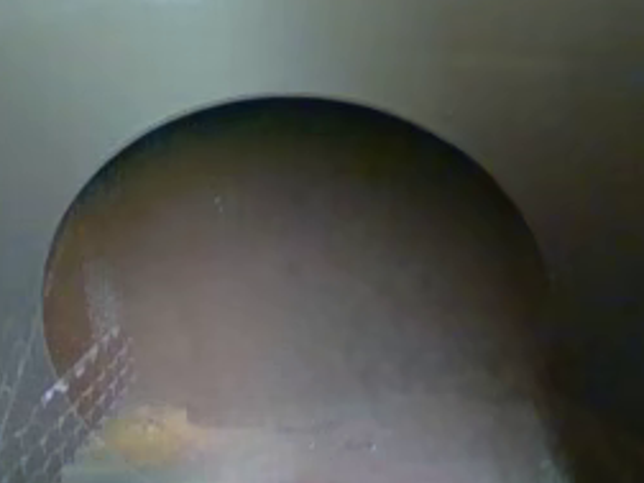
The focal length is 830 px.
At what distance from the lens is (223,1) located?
0.224 ft

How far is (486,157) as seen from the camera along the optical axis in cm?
7.3

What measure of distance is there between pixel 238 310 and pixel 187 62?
0.02 m

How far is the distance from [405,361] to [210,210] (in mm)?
24

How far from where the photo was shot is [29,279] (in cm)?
7.9

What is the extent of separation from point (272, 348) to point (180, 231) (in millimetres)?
15

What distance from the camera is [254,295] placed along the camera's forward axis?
0.08 metres

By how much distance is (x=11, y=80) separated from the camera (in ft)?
0.23

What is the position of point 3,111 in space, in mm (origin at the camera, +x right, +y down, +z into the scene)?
(-28, -11, 72)

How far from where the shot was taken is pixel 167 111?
7.2 cm

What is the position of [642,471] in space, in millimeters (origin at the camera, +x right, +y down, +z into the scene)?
(33, 24, 87)

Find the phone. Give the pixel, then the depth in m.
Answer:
[290, 277], 0.079 m

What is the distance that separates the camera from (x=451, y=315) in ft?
0.26

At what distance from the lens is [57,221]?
0.250 ft
